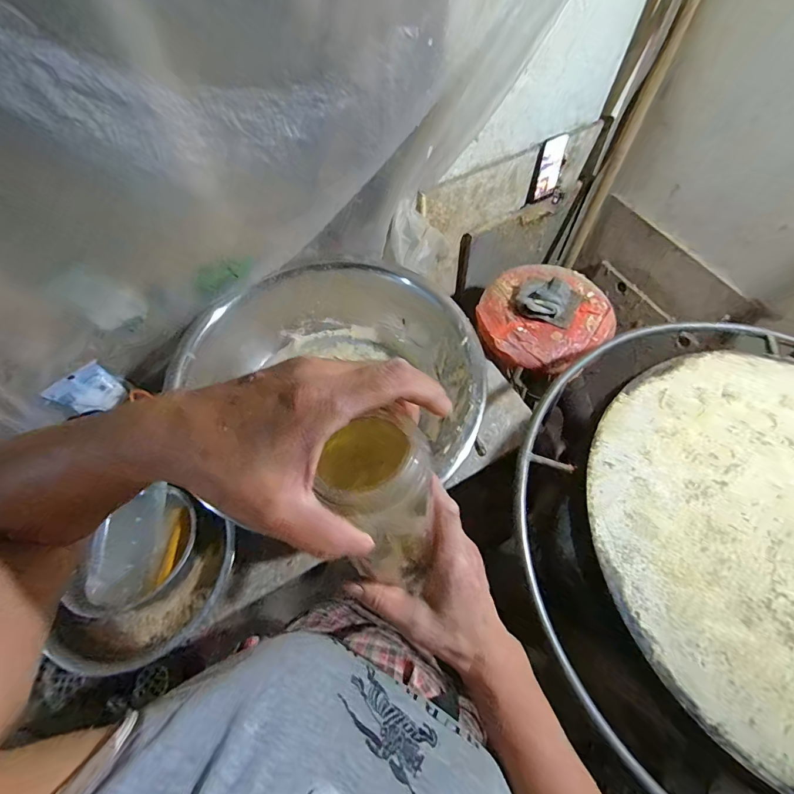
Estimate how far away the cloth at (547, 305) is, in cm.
93.6
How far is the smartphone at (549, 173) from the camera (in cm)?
103.0
